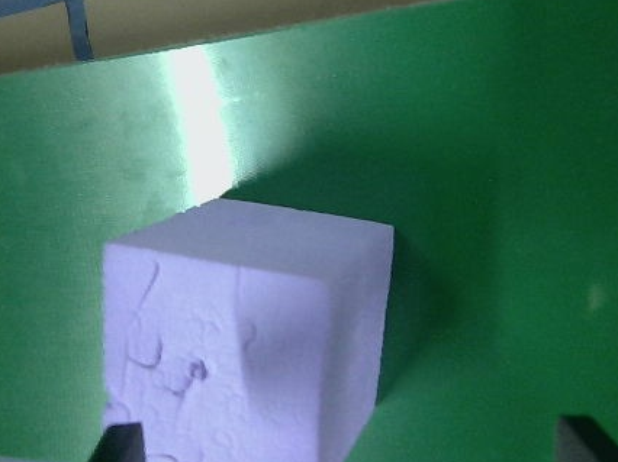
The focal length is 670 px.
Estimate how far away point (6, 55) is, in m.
0.32
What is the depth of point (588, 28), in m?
0.17
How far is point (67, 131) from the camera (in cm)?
23.3
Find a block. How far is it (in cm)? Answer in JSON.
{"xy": [244, 307], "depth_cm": 15.5}
